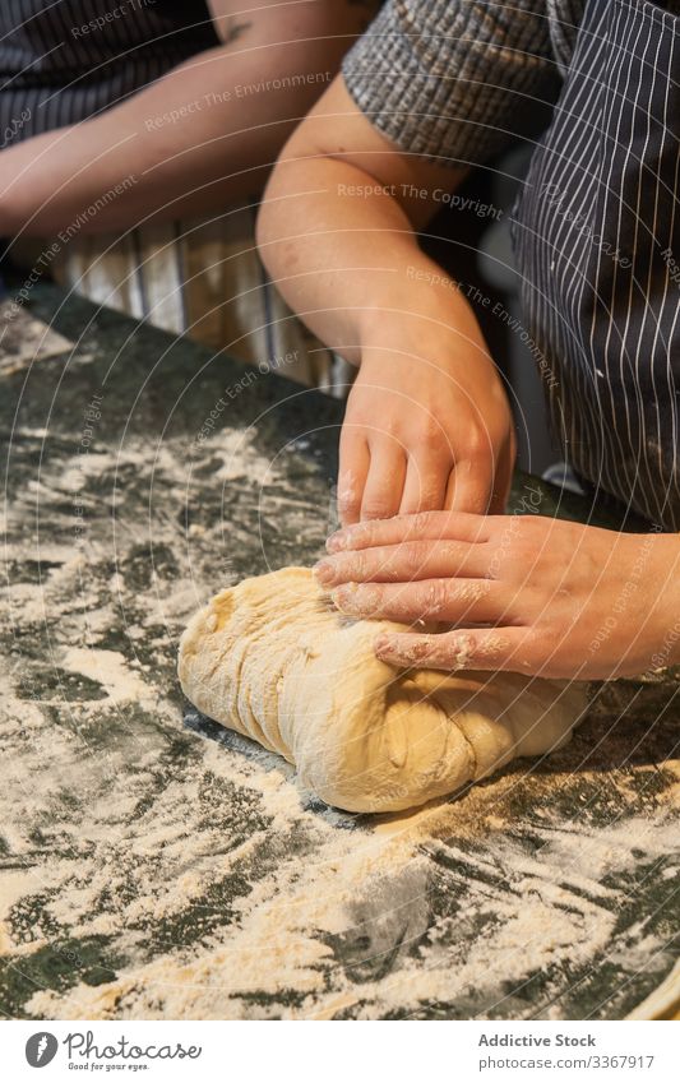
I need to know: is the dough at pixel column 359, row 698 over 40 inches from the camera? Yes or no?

no

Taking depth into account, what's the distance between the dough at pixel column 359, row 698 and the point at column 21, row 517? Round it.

13 inches

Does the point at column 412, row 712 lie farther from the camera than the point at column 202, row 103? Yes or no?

no

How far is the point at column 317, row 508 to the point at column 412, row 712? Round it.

9 inches

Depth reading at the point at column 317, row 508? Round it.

37 inches

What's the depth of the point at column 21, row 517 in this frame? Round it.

38 inches

